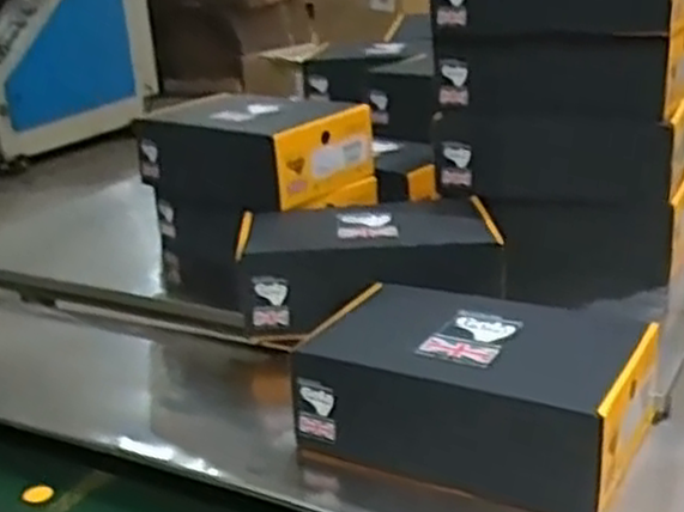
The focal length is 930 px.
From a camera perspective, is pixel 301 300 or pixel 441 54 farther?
pixel 441 54

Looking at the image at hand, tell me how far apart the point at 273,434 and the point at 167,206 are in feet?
1.68

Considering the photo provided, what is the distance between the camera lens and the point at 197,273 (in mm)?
1544

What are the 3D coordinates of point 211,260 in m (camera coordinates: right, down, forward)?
(-0.218, 0.007, 1.534)

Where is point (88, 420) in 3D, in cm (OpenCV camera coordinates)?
(-40.9, 26.5, 147.5)

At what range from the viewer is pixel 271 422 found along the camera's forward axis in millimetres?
1151

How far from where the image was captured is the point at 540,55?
1287 millimetres

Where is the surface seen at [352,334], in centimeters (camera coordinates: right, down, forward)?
(1.1, 8.1, 96.1)

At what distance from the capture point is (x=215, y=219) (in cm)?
150.2

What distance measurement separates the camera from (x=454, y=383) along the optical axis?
88.3 cm

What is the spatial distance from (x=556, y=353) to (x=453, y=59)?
1.804 ft

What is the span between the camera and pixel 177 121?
140.4 cm

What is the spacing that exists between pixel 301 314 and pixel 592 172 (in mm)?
501

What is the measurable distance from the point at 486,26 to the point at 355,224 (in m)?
0.33

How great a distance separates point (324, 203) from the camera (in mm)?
1347

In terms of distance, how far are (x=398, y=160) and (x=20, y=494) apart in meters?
0.84

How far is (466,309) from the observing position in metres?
1.00

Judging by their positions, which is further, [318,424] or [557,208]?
[557,208]

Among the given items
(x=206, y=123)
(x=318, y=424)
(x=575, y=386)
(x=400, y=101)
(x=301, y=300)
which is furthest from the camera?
(x=400, y=101)

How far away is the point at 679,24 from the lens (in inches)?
48.21

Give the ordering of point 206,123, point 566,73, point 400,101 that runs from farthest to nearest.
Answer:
1. point 400,101
2. point 206,123
3. point 566,73

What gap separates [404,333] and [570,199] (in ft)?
1.64
